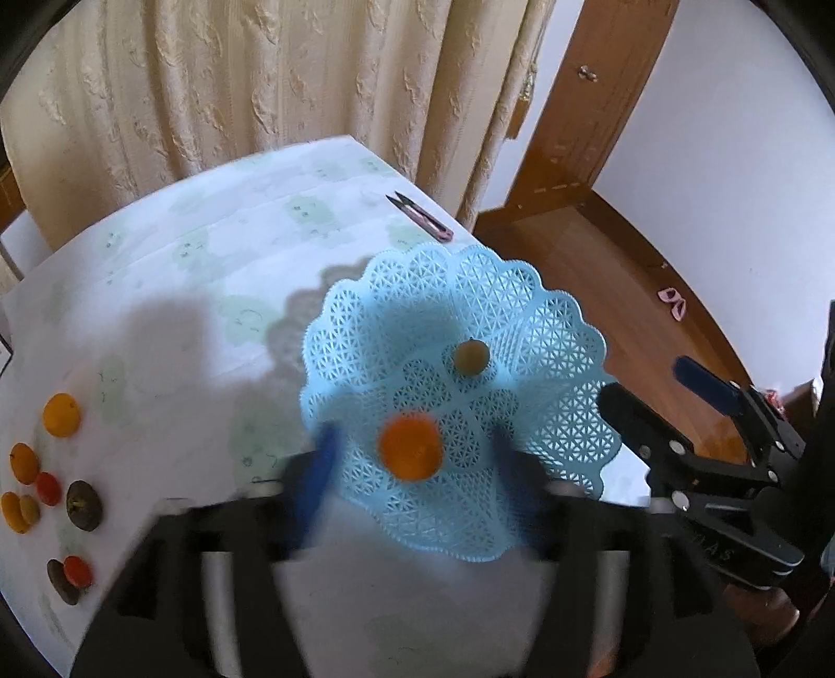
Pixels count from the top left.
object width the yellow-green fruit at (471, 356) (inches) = 1.1
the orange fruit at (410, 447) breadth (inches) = 1.4
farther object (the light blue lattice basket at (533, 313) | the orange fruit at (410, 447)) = light blue lattice basket
